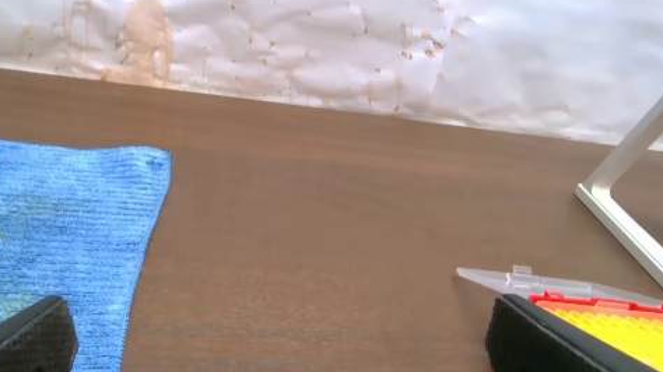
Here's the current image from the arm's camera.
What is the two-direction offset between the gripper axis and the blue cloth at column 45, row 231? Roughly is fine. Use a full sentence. In the gripper frame, pointing the fingers straight at the blue cloth at column 45, row 231 calls for a shift of 0.18 m left and 0.13 m down.
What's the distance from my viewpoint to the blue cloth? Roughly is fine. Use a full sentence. In this image, the depth of the blue cloth is roughly 0.34 m.
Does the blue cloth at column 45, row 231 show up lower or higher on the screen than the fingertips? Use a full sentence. In the picture, the blue cloth at column 45, row 231 appears higher than the fingertips.
